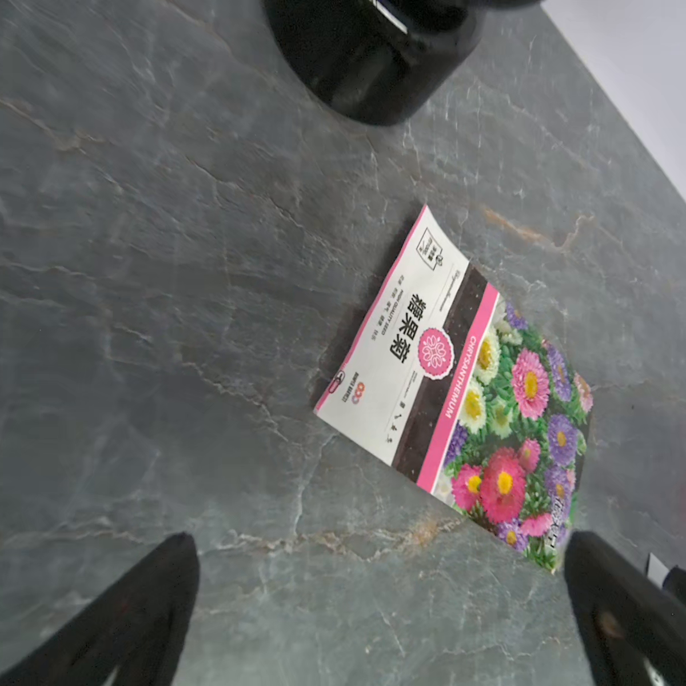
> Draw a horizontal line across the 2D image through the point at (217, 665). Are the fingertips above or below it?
above
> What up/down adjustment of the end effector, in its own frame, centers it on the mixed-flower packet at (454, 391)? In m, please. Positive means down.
0.024
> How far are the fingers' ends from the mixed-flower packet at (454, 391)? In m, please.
0.113
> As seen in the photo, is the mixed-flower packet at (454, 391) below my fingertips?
no
